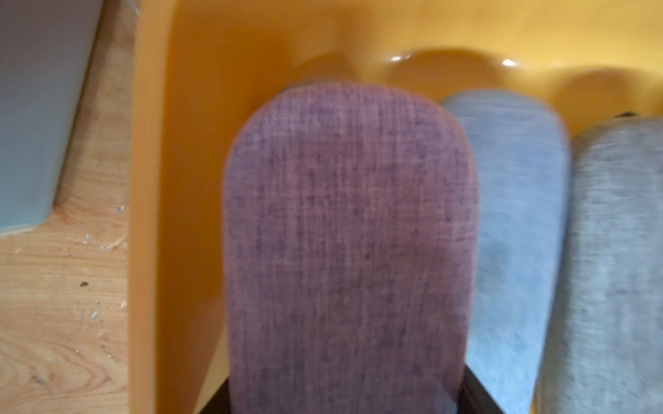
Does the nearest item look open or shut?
It looks shut.

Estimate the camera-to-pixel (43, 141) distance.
It's about 4.9 in away.

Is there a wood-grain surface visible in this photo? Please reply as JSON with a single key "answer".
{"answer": "yes"}

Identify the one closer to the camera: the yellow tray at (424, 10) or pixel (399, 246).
That would be pixel (399, 246).

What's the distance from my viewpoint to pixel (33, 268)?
Roughly 6.0 in.

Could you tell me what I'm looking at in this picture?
Several rounded, fabric-covered cases are seen close up in and over a glossy yellow-orange container on a wood-patterned surface.

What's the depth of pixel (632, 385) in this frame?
4.3 in.

